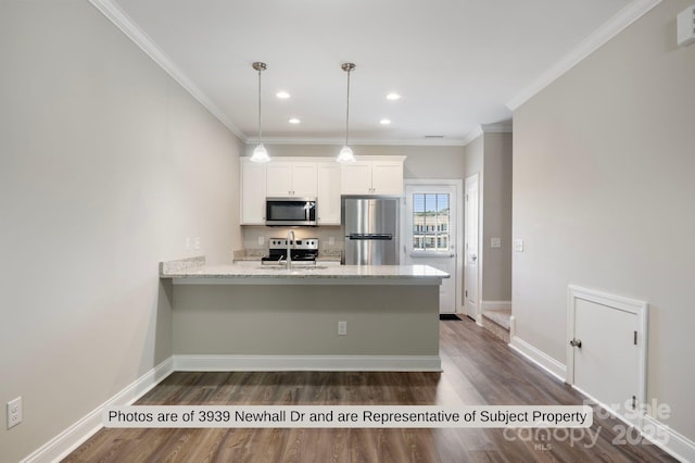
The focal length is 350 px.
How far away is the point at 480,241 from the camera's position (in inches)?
190

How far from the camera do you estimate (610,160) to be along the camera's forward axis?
7.98 ft

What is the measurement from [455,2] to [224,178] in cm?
328

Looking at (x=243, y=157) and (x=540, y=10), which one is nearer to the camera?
(x=540, y=10)

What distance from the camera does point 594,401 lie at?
2566 millimetres

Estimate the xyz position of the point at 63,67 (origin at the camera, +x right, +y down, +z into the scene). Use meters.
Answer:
(-1.57, -0.91, 1.91)

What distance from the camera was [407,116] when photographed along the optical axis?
14.2ft

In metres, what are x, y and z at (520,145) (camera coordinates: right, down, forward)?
(1.83, -0.91, 3.65)

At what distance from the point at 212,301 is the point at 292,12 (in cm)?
243

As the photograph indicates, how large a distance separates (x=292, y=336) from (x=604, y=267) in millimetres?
2550

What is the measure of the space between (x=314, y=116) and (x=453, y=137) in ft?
7.37

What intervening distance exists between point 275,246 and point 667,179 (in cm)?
448

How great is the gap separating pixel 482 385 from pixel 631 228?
161 centimetres

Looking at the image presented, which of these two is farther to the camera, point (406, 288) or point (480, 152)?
point (480, 152)

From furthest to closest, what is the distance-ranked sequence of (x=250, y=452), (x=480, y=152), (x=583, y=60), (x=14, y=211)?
(x=480, y=152), (x=583, y=60), (x=250, y=452), (x=14, y=211)

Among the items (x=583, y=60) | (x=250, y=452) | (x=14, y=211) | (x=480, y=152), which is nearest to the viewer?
(x=14, y=211)

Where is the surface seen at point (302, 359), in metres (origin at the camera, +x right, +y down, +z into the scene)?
(-0.41, 1.17, 3.15)

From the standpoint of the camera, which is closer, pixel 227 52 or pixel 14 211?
pixel 14 211

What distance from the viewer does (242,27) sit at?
8.18 ft

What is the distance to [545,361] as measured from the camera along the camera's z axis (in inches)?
125

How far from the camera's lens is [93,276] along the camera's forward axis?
84.0 inches

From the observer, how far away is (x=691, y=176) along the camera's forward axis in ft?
6.18

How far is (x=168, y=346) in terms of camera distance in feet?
10.1
